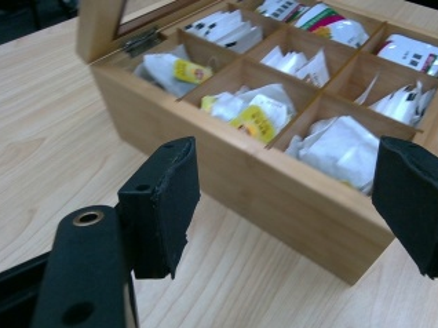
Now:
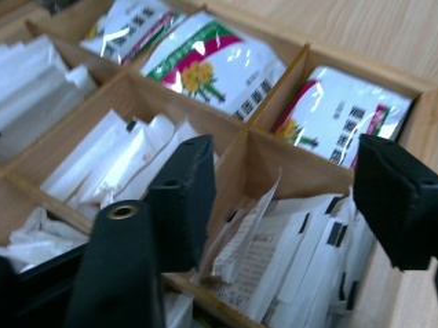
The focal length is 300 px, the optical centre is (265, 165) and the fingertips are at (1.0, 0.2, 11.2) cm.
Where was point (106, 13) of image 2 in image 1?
[262, 4]
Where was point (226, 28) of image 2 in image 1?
[336, 11]
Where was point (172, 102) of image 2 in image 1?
[312, 42]
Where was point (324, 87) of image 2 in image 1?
[396, 44]
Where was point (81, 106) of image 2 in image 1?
[263, 41]
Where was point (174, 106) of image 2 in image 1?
[312, 44]
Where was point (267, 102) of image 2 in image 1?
[364, 46]
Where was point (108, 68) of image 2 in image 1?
[273, 26]
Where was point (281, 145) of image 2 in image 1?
[378, 60]
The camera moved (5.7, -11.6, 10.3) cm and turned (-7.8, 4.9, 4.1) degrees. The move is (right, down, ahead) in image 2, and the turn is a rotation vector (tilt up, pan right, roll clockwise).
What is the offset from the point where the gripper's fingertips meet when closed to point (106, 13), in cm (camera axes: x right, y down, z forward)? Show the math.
Match in image 1: (262, 4)
Lens distortion: small
Corrected for the turn = (262, 4) rotated by (7.8, -4.9, -4.1) degrees = (221, -53)
Shift in x = 221 − 106 = 115 px
Pixels from centre = 221 − 265 = -44 px
Depth = (focal length × move right − pixels from centre × move ahead) ÷ shift = (300 × 5.7 − (-44) × 10.3) ÷ 115 = (1710 − (-453.2)) ÷ 115 = 2163.2 ÷ 115 = 18.8 cm
Right of the camera ≈ -10.1 cm
Down from the camera ≈ -9.7 cm
From the fingertips = (right, down, depth) − fingertips = (-10.1, -9.7, 18.8) − (1.0, 0.2, 11.2) = (-11.1, -9.9, 7.6) cm
Between the fingers? no
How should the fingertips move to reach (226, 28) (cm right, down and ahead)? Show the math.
Match in image 1: (336, 11)
Lens distortion: small
Corrected for the turn = (336, 11) rotated by (7.8, -4.9, -4.1) degrees = (301, -46)
Shift in x = 301 − 226 = 75 px
Pixels from centre = 301 − 265 = 36 px
Depth = (focal length × move right − pixels from centre × move ahead) ÷ shift = (300 × 5.7 − 36 × 10.3) ÷ 75 = (1710 − 370.8) ÷ 75 = 1339.2 ÷ 75 = 17.9 cm
Right of the camera = (x − centre x) × depth ÷ focal length = (226 − 265) × 17.9 ÷ 300 = -2.3 cm
Down from the camera = (y − centre y) × depth ÷ focal length = (28 − 165) × 17.9 ÷ 300 = -8.2 cm
From the fingertips = (right, down, depth) − fingertips = (-2.3, -8.2, 17.9) − (1.0, 0.2, 11.2) = (-3.3, -8.4, 6.7) cm
Between the fingers? no
